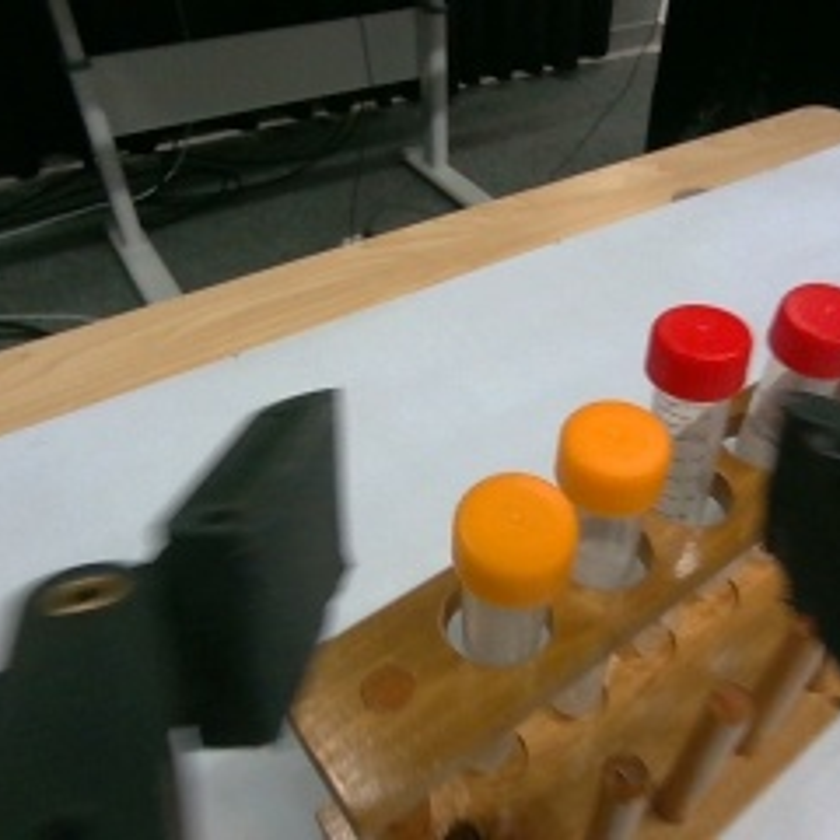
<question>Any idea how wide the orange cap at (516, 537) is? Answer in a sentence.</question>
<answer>For the orange cap at (516, 537), the width is 2.1 cm.</answer>
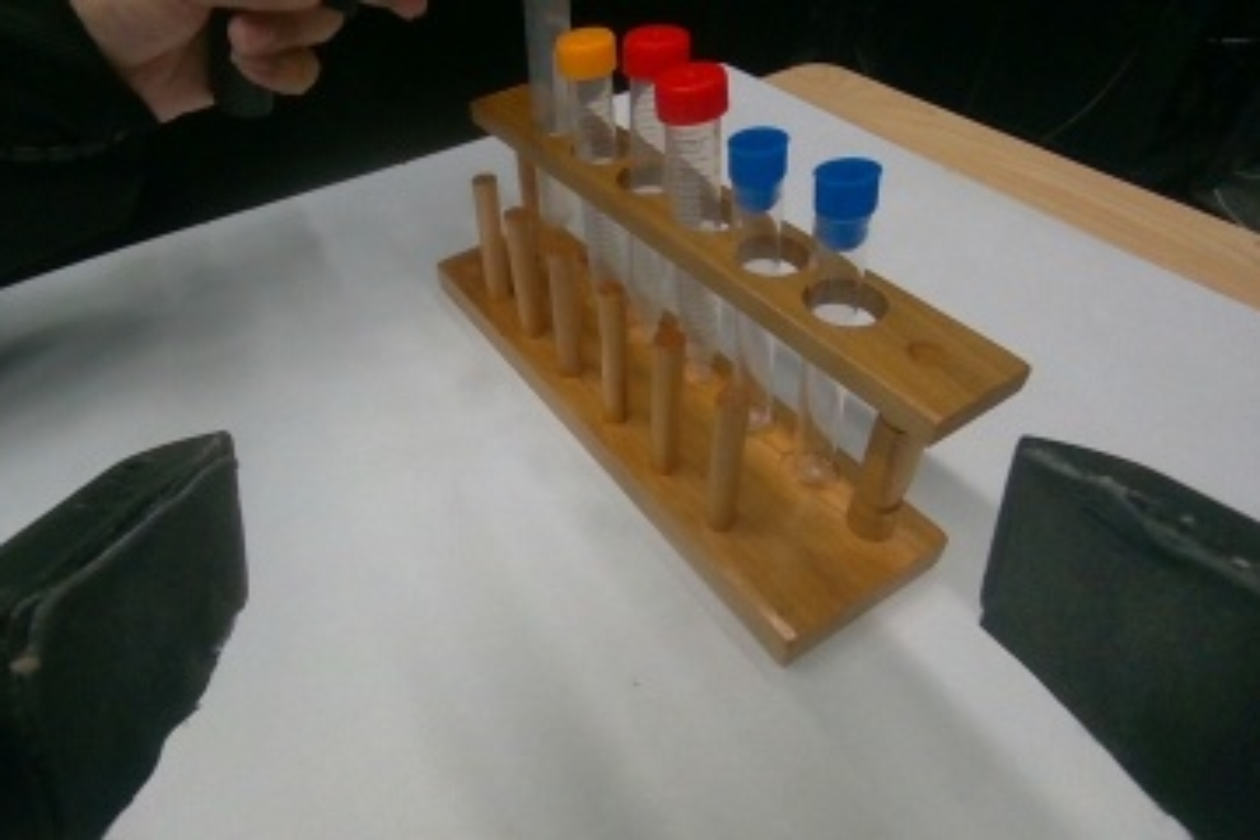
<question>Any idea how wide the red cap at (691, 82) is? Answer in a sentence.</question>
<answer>For the red cap at (691, 82), the width is 2.0 cm.</answer>
